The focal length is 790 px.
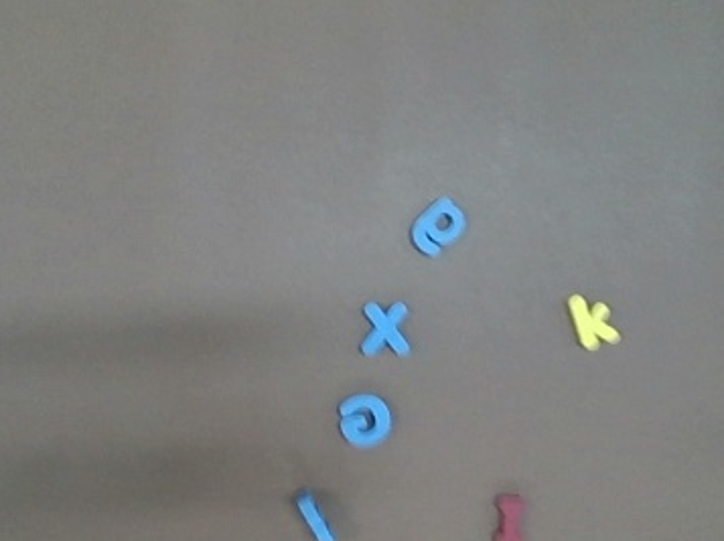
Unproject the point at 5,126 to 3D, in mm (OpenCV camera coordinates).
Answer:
(-219, -88, 478)

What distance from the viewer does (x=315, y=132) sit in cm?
48.8

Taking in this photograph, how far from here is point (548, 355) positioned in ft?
1.627

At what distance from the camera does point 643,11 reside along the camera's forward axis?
19.60 inches

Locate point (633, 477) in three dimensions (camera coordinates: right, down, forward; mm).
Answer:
(173, 132, 499)

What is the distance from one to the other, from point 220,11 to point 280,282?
0.547ft

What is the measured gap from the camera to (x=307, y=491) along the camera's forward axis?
488mm

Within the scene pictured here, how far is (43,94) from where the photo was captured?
18.85 inches

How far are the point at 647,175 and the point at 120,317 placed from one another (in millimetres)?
336

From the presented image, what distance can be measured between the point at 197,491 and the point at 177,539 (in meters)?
0.035

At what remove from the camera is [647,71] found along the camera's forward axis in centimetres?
49.8

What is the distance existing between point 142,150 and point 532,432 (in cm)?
29.9

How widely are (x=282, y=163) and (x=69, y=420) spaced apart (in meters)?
0.210

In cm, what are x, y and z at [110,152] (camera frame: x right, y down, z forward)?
(-15.4, -7.1, 48.1)

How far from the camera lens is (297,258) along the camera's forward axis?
0.487 meters

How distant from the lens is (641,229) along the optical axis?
0.499m

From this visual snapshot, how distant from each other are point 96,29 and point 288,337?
22.0 cm

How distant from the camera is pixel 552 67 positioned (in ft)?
1.624
